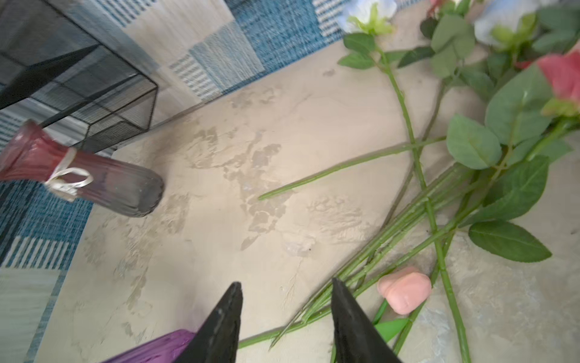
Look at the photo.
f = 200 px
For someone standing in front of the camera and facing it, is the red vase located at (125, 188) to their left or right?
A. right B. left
A
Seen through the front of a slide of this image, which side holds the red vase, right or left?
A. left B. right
A
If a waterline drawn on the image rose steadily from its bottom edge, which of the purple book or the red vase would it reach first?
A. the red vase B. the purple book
B
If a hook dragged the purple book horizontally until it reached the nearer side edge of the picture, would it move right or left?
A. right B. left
B
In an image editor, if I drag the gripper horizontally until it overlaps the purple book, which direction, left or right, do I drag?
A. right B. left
B
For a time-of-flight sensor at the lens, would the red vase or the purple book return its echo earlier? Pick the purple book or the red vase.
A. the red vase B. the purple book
B
